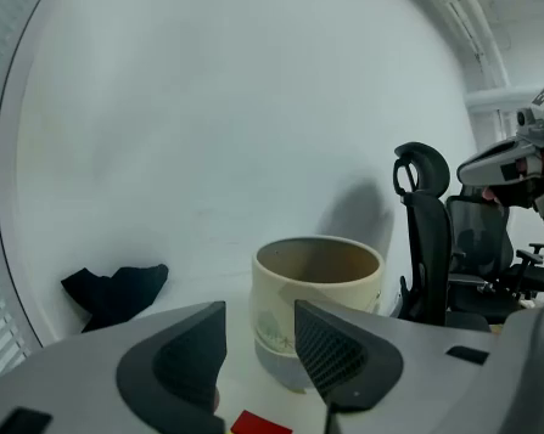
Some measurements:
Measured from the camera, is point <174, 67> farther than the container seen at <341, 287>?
yes
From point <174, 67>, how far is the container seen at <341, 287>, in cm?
62.9 cm
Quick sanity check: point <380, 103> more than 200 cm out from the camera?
no
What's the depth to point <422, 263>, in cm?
60.4 cm
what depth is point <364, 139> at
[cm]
67.9 cm
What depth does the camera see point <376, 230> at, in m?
0.785 m
